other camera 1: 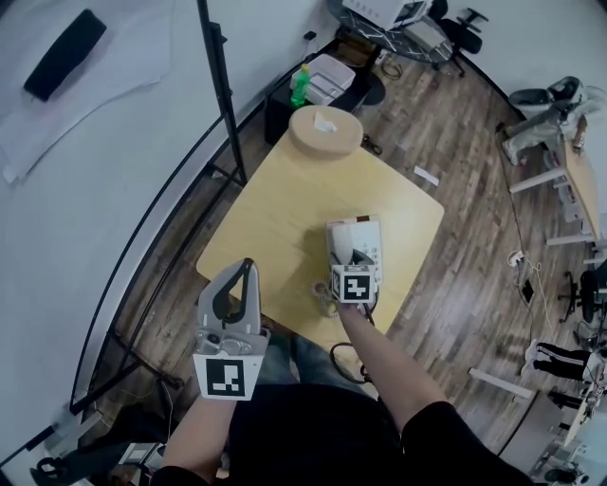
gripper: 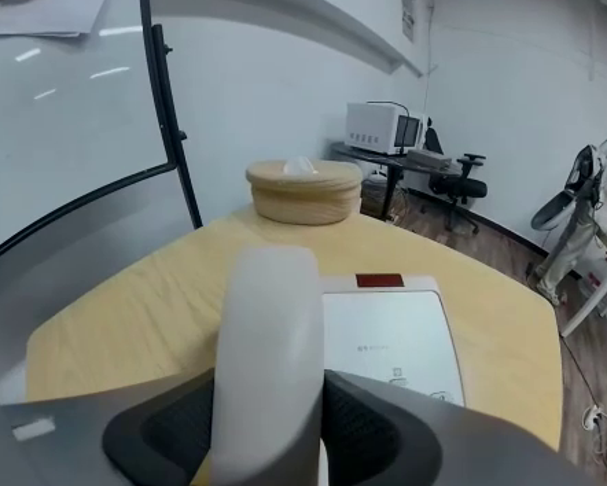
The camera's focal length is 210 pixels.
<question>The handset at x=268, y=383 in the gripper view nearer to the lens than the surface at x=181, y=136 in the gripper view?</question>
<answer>Yes</answer>
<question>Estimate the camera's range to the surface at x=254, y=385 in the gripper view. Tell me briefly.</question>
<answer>The depth is 68 mm.</answer>
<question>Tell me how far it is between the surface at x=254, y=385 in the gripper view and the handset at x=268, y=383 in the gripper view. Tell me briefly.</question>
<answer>The distance is about 6 mm.</answer>
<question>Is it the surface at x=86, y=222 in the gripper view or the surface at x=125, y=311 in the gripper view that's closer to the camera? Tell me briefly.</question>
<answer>It looks like the surface at x=125, y=311 in the gripper view is nearer.</answer>
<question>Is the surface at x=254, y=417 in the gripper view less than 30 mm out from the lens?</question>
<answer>No</answer>
